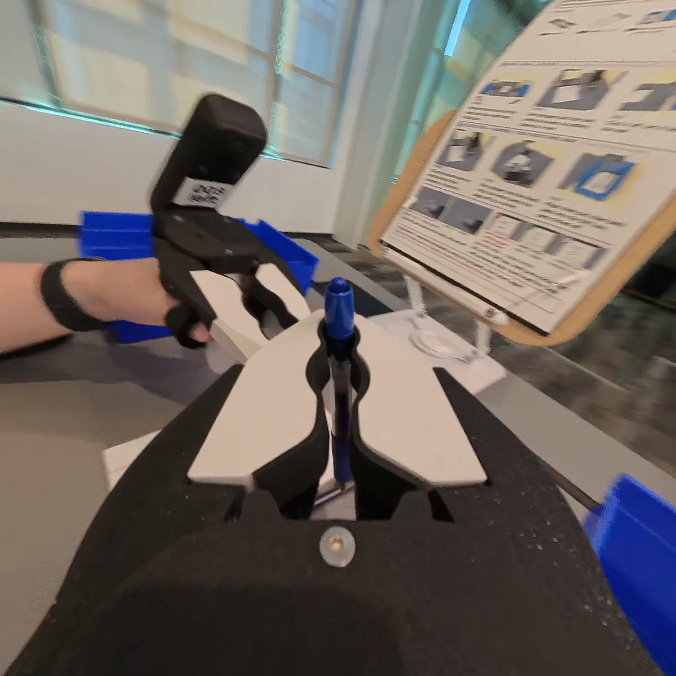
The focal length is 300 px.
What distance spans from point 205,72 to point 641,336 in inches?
196.50

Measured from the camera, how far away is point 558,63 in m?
0.367

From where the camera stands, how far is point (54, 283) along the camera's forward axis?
255 mm

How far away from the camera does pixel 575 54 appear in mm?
359

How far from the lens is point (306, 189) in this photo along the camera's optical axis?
3275 mm

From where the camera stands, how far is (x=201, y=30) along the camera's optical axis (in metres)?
2.157

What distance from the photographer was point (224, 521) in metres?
0.055

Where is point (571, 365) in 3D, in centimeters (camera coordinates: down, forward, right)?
(21.8, 229.2, 180.2)

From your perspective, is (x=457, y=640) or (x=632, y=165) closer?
(x=457, y=640)

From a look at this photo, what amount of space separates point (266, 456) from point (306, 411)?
0.051ft

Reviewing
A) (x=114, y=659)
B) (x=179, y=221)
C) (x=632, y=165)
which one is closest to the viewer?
(x=114, y=659)

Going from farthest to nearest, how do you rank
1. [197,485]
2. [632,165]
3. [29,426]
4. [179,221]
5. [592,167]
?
[592,167]
[632,165]
[29,426]
[179,221]
[197,485]

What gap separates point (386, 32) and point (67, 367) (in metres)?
3.834

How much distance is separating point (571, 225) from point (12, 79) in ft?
9.680

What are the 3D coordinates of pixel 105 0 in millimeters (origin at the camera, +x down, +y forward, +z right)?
(-2049, 1819, -1415)

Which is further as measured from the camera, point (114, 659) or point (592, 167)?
point (592, 167)

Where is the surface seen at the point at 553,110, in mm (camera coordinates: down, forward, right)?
(-270, 354, 255)

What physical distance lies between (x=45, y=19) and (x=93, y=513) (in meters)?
2.897

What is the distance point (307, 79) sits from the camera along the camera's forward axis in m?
2.759

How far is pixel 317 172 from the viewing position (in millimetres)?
3240

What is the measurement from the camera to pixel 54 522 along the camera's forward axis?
8.21 inches

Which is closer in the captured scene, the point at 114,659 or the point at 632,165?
the point at 114,659

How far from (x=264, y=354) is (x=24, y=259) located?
2.046 ft
